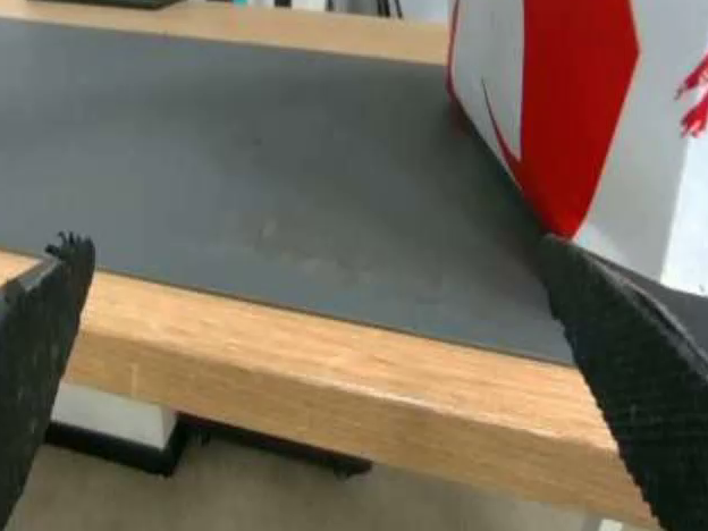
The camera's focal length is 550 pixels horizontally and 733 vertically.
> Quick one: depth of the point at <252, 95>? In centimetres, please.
44.0 cm
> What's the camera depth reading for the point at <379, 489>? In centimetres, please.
127.4 cm
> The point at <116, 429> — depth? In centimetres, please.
120.2 cm
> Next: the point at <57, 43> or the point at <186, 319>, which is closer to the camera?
the point at <186, 319>
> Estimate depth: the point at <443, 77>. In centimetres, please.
52.5 cm
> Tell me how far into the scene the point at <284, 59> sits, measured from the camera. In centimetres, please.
53.8 cm
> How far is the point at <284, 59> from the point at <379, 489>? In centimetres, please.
91.6 cm
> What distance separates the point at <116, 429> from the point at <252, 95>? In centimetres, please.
96.7 cm
